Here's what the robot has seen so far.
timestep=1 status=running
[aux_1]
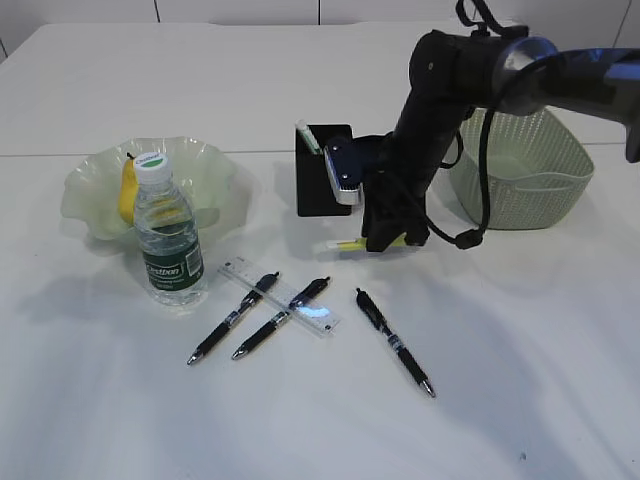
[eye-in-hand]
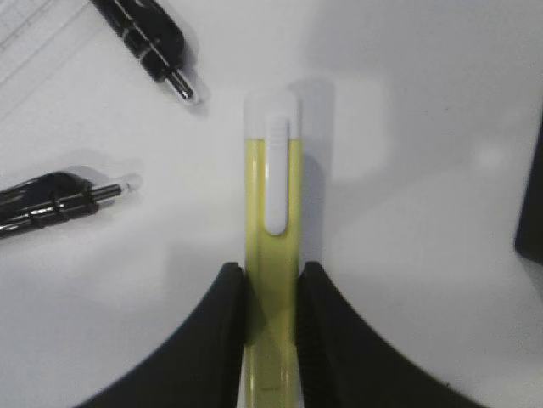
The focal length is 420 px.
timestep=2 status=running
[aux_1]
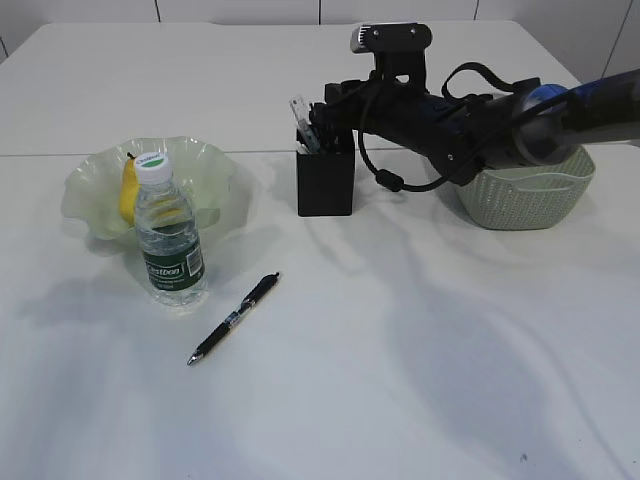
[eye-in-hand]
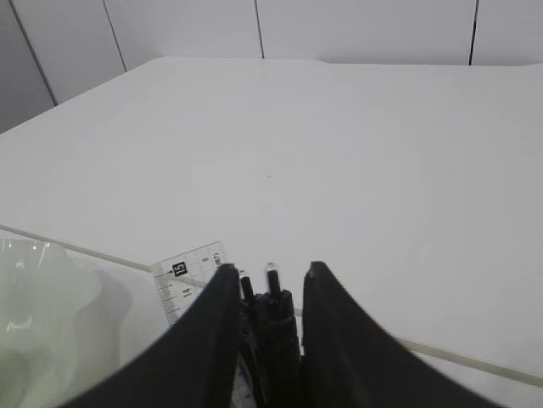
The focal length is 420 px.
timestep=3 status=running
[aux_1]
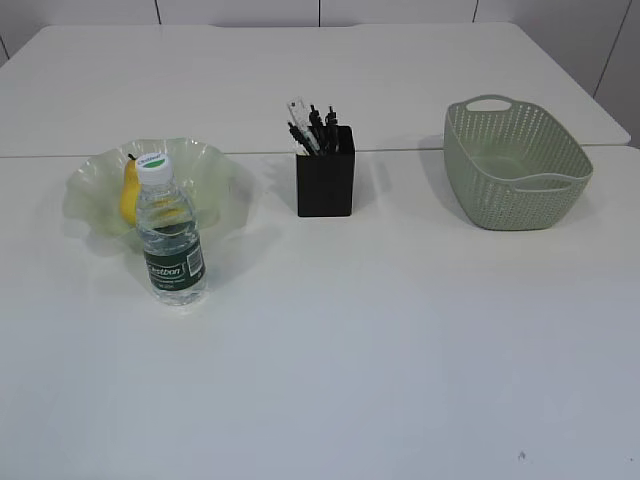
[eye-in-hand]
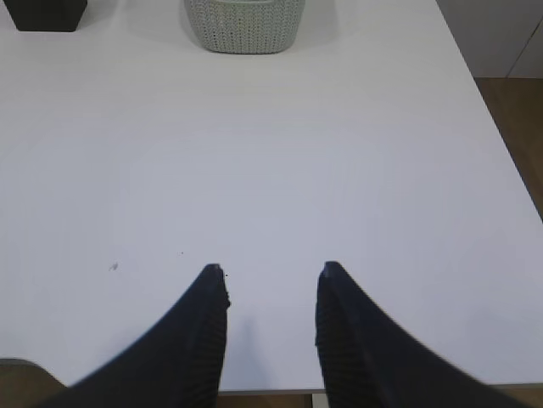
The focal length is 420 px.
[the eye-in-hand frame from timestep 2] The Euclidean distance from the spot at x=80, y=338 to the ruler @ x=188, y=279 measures 152 millimeters.
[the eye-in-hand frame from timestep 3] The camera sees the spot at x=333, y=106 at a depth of 476 millimeters.
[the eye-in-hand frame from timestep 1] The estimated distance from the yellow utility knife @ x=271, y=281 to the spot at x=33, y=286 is 85 millimeters.
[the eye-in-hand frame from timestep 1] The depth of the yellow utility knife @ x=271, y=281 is 110 millimeters.
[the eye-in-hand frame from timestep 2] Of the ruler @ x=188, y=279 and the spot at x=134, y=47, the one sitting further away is the spot at x=134, y=47.
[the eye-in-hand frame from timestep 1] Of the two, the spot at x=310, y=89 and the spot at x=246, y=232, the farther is the spot at x=310, y=89.
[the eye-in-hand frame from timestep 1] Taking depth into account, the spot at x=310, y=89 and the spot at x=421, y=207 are 57 millimeters apart.
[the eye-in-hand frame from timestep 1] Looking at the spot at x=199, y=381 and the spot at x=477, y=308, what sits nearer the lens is the spot at x=199, y=381.
